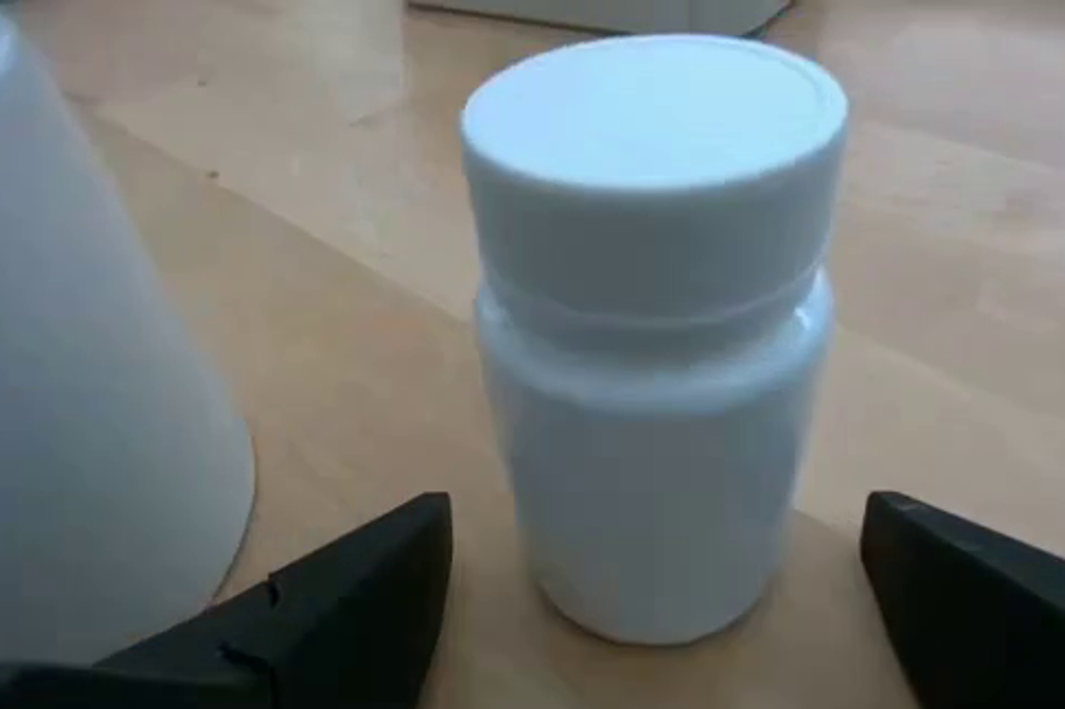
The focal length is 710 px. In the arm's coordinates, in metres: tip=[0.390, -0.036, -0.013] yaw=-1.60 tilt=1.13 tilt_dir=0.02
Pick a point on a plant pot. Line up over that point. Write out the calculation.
Plant pot: at (36, 376)
Spot straight below the gripper: (654, 520)
Offset right in the picture: about -0.070 m
Offset up in the picture: about -0.005 m (as if seen from straight overhead; perspective puts the point's pixel above the landing spot)
Picture right, in the arm's axes = (cos(yaw), sin(yaw)) = (cos(-1.60), sin(-1.60)) = (-0.029, -1.000)
Picture up, in the arm's axes = (-sin(yaw), cos(yaw)) = (1.000, -0.029)
Move = offset right * picture right + offset up * picture up = -0.070 * (-0.029, -1.000) + (-0.005) * (1.000, -0.029) = (-0.003, 0.070) m
New position = tip + move = (0.390, -0.036) + (-0.003, 0.070) = (0.387, 0.034) m
Length of the move = sqrt((-0.003)^2 + 0.070^2) = 0.070 m
Lined up already (within 0.02 m)? 0.070 >= 0.02, so no
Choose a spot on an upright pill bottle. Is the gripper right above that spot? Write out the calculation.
Upright pill bottle: at (651, 330)
Spot straight below the gripper: (654, 520)
Offset right in the picture: about 0.000 m
Offset up in the picture: about -0.017 m (as if seen from straight overhead; perspective puts the point's pixel above the landing spot)
Picture right, in the arm's axes = (cos(yaw), sin(yaw)) = (cos(-1.60), sin(-1.60)) = (-0.029, -1.000)
Picture up, in the arm's axes = (-sin(yaw), cos(yaw)) = (1.000, -0.029)
Move = offset right * picture right + offset up * picture up = 0.000 * (-0.029, -1.000) + (-0.017) * (1.000, -0.029) = (-0.017, 0.000) m
New position = tip + move = (0.390, -0.036) + (-0.017, 0.000) = (0.373, -0.036) m
Length of the move = sqrt((-0.017)^2 + 0.000^2) = 0.017 m
Lined up (within 0.02 m)? 0.017 < 0.02, so yes
